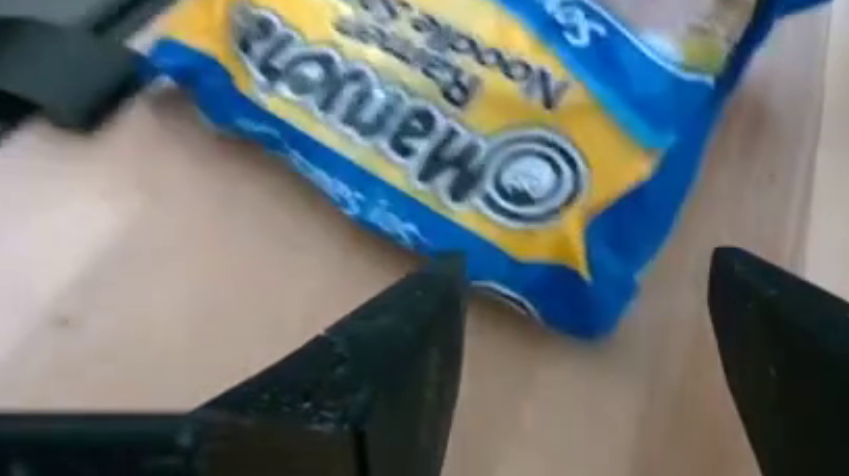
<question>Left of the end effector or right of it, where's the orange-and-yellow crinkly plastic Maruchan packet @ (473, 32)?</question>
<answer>Left.</answer>
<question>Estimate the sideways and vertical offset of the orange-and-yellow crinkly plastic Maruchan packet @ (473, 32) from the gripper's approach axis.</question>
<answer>0.8 inches to the left and 1.2 inches up.</answer>
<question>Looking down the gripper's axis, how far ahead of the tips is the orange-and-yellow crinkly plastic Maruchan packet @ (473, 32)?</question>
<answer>About 2.0 inches.</answer>
